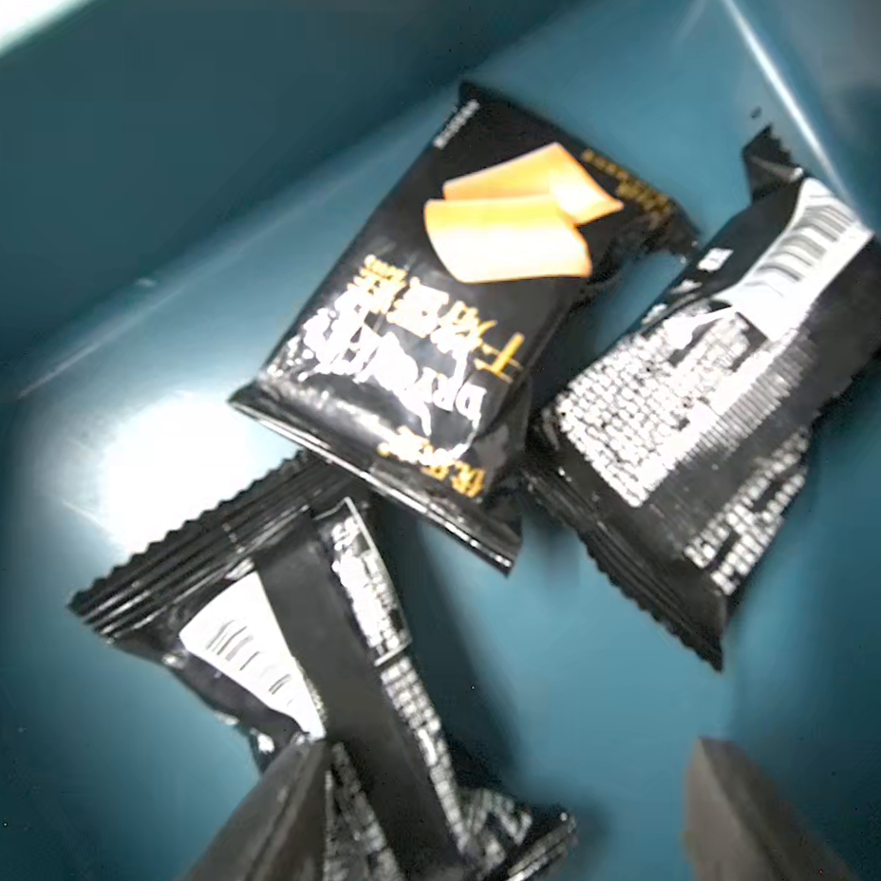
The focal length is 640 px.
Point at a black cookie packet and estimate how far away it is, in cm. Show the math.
Pixel: (668, 441)
Edges: (604, 571), (869, 231)
Apparent size = √((869 − 604)² + (571 − 231)²) = 431 px
True size ≈ 7.1 cm
Depth = focal length × true size ÷ apparent size = 640 × 7.1 ÷ 431 = 10.5 cm
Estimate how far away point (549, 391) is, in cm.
11.3
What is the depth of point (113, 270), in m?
0.11
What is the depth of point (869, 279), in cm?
10.9
